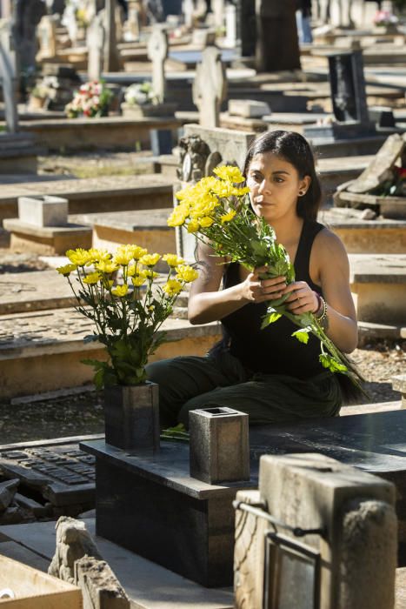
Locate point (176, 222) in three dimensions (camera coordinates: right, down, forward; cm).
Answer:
(-9, -26, 435)

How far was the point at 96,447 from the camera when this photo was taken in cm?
452

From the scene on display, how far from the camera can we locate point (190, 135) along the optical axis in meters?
9.88

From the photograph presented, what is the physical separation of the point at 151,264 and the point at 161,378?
500mm

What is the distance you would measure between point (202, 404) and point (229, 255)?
548 millimetres

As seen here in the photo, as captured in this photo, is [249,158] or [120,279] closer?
[249,158]

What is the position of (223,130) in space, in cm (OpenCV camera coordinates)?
(15, -123, 963)

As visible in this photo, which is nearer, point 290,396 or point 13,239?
point 290,396

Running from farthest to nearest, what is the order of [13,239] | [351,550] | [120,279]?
[13,239], [120,279], [351,550]

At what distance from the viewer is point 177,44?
145 ft

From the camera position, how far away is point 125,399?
441cm

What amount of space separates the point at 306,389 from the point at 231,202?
776mm

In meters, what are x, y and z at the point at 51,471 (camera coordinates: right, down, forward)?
(-0.60, 0.66, 5.41)

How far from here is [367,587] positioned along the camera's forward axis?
2.90m

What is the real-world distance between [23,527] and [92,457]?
0.91 m

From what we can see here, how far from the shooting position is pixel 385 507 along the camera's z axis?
2887mm

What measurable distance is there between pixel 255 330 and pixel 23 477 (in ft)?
3.88

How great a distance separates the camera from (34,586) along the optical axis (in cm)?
356

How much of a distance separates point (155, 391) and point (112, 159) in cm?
1490

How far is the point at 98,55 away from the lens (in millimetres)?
28188

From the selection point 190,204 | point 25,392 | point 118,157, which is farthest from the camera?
point 118,157

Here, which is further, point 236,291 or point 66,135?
point 66,135

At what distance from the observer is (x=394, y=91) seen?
80.1 ft
